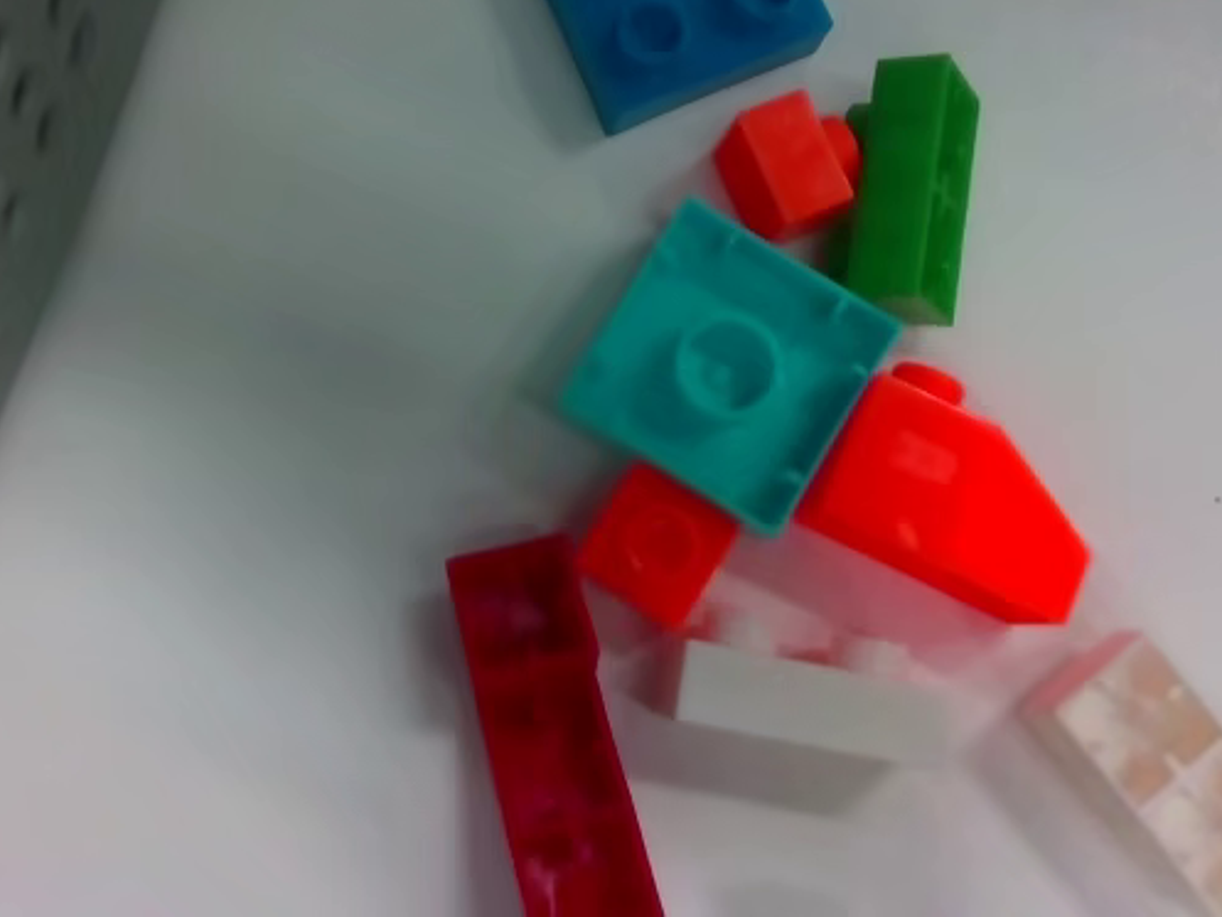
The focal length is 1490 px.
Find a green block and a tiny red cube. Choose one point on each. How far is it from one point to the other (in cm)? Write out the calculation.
Green block: pixel (915, 141), depth: about 18.5 cm
Tiny red cube: pixel (785, 161), depth: about 18.5 cm
Difference in the image plane: about 1.6 cm
Depth difference = 18.5 - 18.5 = 0.0 cm
Distance = sqrt(difference in the image plane^2 + depth difference^2) = sqrt(1.6^2 + 0.0^2) = 1.6 cm
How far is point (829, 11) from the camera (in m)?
0.203
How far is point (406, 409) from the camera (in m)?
0.191
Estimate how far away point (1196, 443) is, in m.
0.194
